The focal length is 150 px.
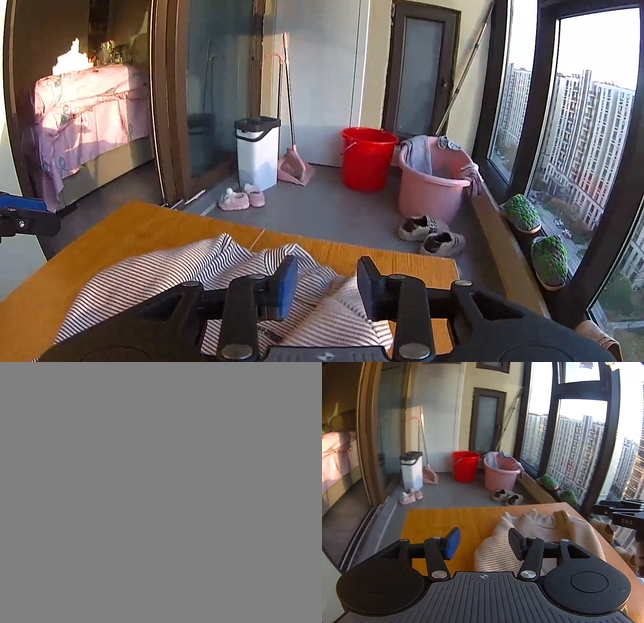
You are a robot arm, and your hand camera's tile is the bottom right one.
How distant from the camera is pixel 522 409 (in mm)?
1678

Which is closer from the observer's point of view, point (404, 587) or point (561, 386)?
point (404, 587)

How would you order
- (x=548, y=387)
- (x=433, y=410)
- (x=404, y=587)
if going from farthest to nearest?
(x=433, y=410)
(x=548, y=387)
(x=404, y=587)

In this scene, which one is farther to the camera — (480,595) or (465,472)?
(465,472)

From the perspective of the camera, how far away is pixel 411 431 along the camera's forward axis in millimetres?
1556

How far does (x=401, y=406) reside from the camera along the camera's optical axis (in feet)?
4.42

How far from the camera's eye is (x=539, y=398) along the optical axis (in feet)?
4.58

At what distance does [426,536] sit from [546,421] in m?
1.57

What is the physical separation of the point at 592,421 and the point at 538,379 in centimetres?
105.6

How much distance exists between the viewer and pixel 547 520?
35.5cm

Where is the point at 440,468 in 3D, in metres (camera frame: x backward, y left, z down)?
(-1.892, 0.546, -0.344)

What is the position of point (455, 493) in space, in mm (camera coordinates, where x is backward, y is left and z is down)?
(-1499, 271, -10)

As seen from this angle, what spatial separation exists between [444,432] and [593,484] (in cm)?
164.0

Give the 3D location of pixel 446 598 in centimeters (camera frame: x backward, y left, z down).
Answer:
(-4.7, 1.4, 4.0)

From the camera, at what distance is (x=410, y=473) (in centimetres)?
130.6

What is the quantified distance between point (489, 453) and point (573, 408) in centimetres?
105.5

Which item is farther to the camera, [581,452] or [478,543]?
[581,452]

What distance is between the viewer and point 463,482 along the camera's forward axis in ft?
5.70

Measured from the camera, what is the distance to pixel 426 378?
50.76 inches

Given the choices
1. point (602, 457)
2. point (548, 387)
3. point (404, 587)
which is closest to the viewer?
point (404, 587)

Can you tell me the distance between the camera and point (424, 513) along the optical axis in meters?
0.37

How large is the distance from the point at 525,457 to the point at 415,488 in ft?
4.53

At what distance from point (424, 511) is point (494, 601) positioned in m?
0.37
